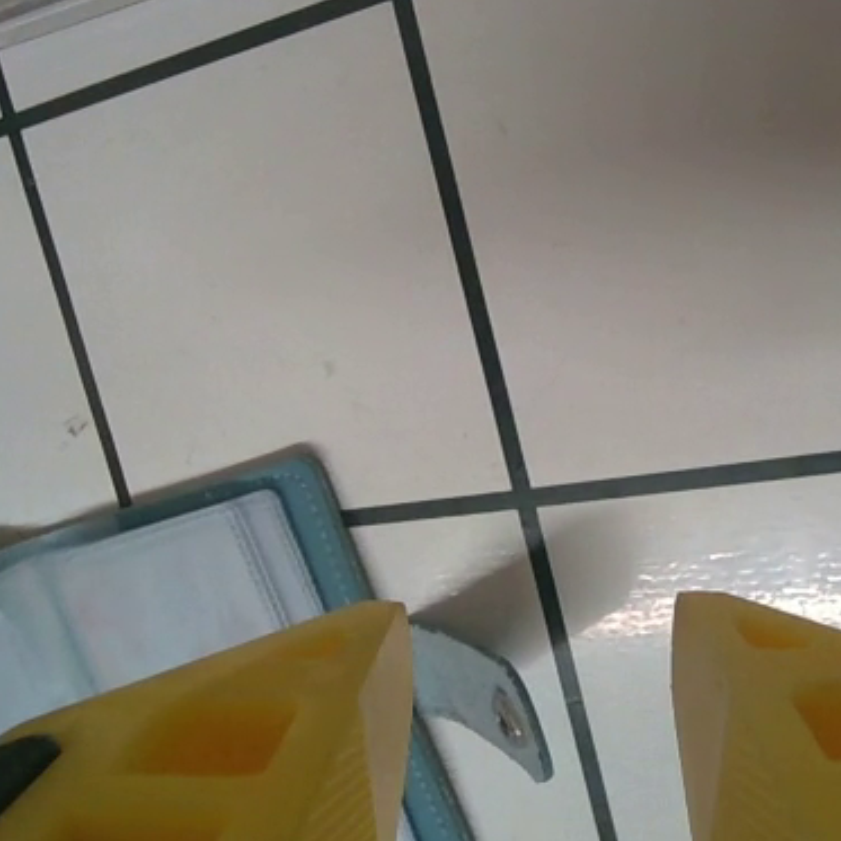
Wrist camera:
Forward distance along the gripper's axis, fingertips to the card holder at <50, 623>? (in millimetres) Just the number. 88
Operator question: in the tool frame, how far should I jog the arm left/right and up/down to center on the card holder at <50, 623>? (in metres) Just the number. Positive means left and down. (0.114, 0.087)
